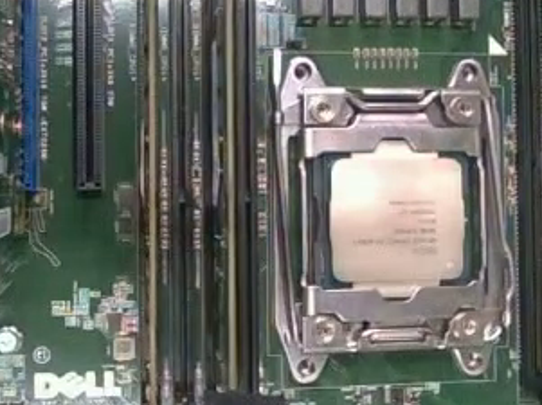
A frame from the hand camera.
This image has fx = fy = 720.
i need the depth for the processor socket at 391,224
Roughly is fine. Roughly 230 millimetres from the viewpoint.
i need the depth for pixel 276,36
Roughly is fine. Roughly 228 millimetres from the viewpoint.
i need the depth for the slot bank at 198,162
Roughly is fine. Roughly 222 millimetres from the viewpoint.
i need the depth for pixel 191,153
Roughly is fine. Roughly 222 millimetres from the viewpoint.
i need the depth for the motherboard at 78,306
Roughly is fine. Roughly 219 millimetres from the viewpoint.
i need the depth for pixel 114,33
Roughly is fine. Roughly 217 millimetres from the viewpoint.
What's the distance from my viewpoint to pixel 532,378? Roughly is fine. The depth is 245 millimetres.
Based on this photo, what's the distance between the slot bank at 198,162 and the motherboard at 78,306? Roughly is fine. About 58 millimetres apart.
